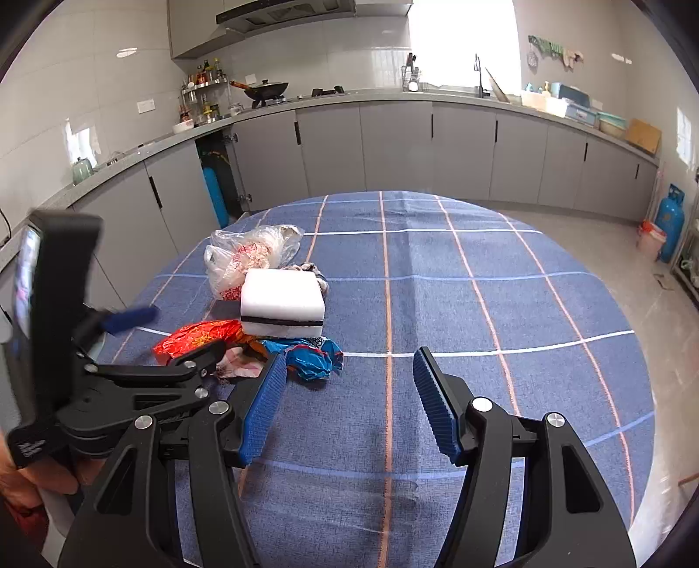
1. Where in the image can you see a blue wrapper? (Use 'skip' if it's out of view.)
(x=310, y=356)
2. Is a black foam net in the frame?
No
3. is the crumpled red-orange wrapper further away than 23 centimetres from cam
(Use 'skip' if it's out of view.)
No
